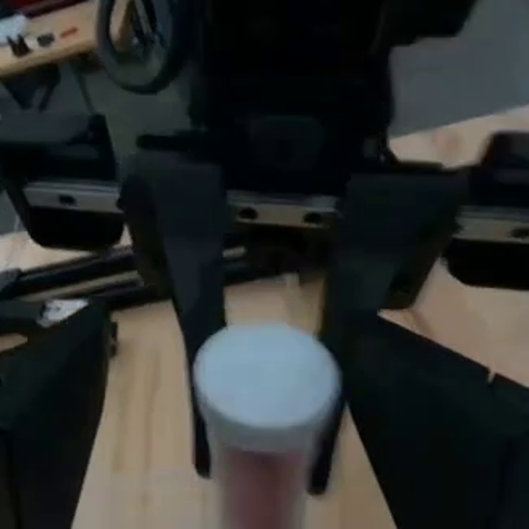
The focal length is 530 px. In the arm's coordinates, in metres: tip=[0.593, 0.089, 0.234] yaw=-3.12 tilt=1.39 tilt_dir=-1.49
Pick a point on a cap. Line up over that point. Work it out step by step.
Cap: pixel (264, 387)
Going straight down, the gripper lands at: (235, 334)
Error right in the image ~ 0.004 m
Error up in the image ~ -0.013 m
Image right, in the arm's axes = (cos(yaw), sin(yaw)) = (cos(-3.12), sin(-3.12)) = (-1.000, -0.022)
Image up, in the arm's axes = (-sin(yaw), cos(yaw)) = (0.022, -1.000)
Move = error right * image right + error up * image up = 0.004 * (-1.000, -0.022) + (-0.013) * (0.022, -1.000) = (-0.004, 0.013) m
New position = tip + move = (0.593, 0.089) + (-0.004, 0.013) = (0.589, 0.102) m
Length of the move = sqrt((-0.004)**2 + 0.013**2) = 0.014 m
Lined up already (within 0.02 m)? 0.014 < 0.02, so yes
